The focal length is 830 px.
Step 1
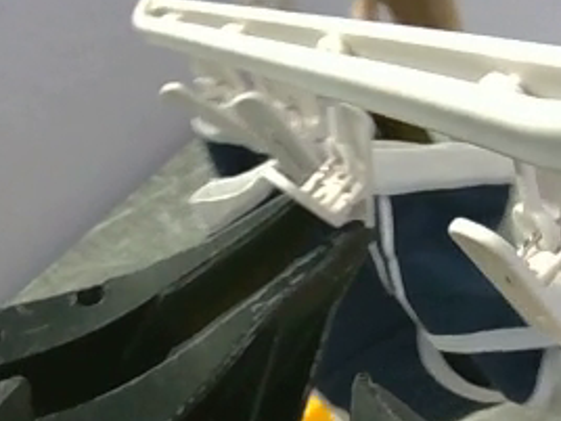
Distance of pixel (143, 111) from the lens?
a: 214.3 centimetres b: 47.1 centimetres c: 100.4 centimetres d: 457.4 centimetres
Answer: c
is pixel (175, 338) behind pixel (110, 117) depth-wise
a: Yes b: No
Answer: b
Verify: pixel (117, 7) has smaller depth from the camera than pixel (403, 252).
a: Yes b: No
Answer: b
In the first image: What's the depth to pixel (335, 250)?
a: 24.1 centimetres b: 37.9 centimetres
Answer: a
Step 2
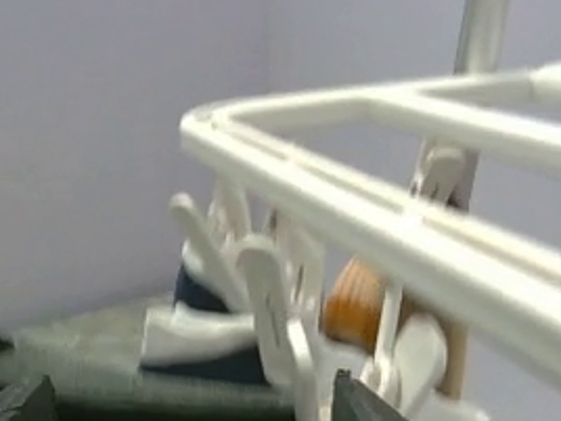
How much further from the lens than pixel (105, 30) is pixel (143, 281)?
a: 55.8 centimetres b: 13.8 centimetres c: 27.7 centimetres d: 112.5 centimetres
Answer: b
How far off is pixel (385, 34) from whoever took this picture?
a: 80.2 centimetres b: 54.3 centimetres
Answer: a
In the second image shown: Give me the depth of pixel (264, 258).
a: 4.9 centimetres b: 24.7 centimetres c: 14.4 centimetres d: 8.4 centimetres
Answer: b
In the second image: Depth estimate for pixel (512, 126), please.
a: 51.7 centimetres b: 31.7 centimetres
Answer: b
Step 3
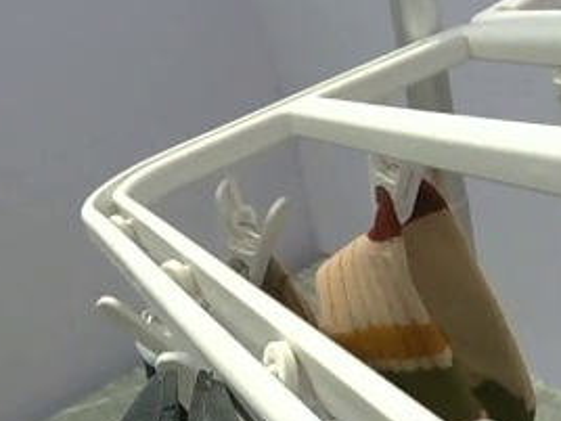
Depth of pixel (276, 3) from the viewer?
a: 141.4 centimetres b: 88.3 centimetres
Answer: b
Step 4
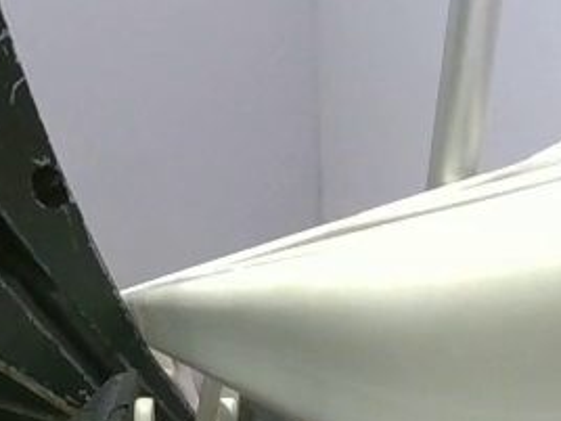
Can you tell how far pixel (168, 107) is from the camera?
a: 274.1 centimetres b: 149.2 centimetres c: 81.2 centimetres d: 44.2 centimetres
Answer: c
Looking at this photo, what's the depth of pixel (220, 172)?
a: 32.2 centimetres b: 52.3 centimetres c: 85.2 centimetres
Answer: c
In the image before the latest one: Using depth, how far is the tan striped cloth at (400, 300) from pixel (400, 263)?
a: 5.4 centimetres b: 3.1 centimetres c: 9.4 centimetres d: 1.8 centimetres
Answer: d
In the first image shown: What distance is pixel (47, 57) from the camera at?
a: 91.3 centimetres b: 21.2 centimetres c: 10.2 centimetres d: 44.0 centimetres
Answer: a
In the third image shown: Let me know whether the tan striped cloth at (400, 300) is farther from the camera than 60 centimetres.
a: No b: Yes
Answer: a
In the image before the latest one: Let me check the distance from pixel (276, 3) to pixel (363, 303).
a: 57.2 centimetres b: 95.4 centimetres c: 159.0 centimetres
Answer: a
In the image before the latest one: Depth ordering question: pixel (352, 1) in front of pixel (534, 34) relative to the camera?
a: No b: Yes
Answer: a
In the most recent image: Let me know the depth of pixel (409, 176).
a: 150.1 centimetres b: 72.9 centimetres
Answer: b
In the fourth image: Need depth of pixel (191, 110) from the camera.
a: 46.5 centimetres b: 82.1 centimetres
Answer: b
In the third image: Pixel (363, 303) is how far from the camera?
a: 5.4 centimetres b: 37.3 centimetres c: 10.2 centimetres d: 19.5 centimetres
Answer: b
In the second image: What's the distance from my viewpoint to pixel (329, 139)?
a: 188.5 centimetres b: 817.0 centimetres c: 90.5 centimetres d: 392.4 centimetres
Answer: c
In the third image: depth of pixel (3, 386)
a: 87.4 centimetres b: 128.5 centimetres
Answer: a
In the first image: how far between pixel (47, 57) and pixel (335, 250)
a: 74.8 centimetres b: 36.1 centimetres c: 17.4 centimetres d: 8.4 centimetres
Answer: a
